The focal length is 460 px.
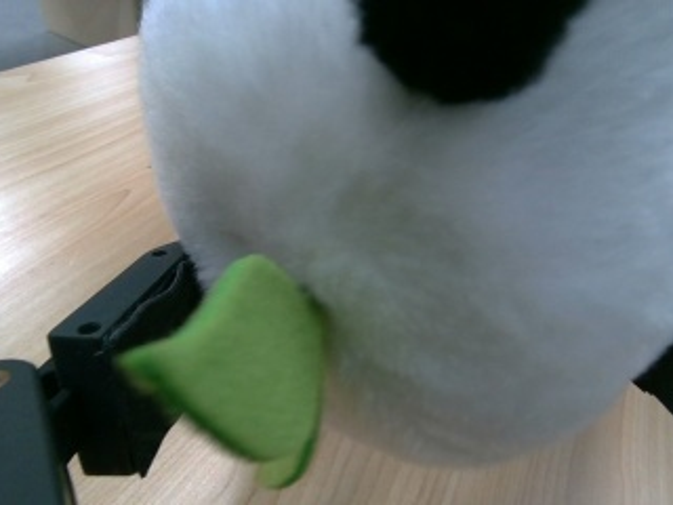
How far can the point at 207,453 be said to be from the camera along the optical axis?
0.576ft

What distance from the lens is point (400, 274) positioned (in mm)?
64

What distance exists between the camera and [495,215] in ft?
0.184

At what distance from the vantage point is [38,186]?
10.87 inches

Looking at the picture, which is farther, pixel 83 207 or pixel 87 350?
pixel 83 207

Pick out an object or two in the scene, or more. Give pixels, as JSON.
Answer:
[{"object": "green felt leaf", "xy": [242, 384]}]

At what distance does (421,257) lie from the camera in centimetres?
6.1

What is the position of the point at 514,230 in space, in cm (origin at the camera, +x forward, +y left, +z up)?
(5.6, -2.2, 0.3)

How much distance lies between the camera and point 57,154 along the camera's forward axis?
0.984 ft

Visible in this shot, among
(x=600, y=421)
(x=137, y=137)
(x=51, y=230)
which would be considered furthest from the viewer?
(x=137, y=137)

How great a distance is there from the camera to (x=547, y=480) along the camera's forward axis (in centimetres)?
18.2

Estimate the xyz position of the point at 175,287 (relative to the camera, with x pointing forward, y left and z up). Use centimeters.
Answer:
(8.4, 2.9, -0.6)

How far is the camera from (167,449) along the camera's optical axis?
175 millimetres

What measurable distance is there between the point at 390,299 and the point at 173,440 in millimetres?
147

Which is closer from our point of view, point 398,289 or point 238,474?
point 398,289

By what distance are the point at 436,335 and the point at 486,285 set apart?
0.036 feet

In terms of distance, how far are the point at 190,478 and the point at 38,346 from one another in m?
0.091
